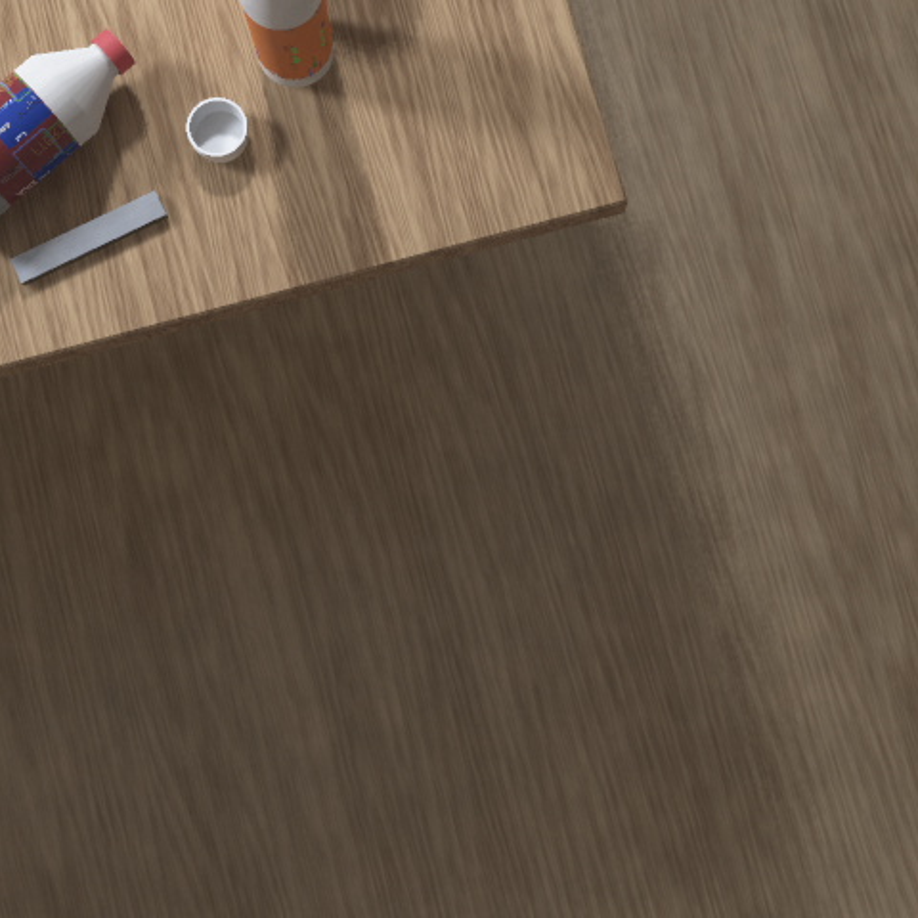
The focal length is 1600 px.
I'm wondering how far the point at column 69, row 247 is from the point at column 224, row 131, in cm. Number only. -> 13.6
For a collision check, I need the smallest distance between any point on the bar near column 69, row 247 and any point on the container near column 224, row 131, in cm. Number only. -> 4.0
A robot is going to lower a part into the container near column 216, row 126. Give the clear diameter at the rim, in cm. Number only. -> 3.8
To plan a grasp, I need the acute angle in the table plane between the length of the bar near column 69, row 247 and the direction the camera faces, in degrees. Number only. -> 60
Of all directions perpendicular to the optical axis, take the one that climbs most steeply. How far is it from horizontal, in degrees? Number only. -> 7
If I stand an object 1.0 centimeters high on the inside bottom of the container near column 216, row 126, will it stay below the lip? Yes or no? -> Yes
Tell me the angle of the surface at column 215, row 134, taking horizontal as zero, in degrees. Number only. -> 0
